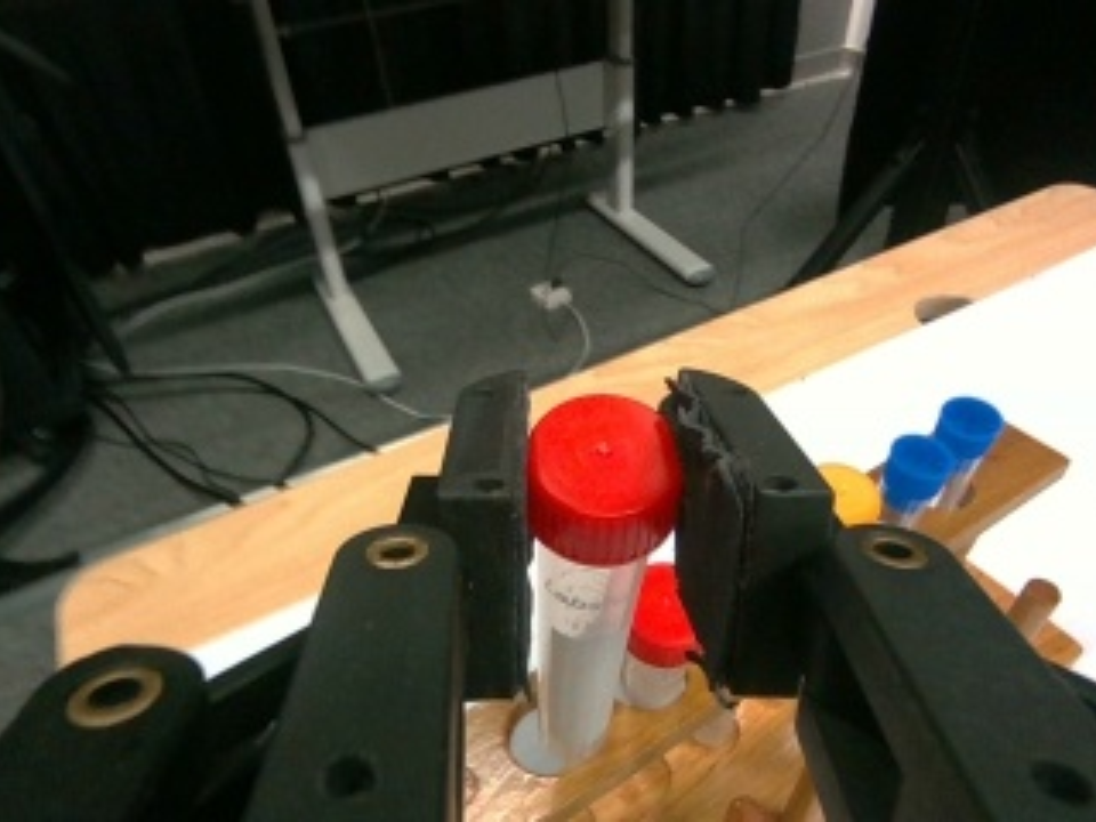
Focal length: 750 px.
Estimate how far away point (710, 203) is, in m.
1.958
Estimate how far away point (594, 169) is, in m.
2.168
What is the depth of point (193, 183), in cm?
188.8
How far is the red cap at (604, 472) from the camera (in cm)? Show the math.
Physical size ≈ 2.3 cm
Edges: (604, 395), (604, 563)
Apparent size = 563 − 395 = 168 px
Distance from the camera = focal length × physical size ÷ apparent size = 750 × 2.3 ÷ 168 = 10.3 cm
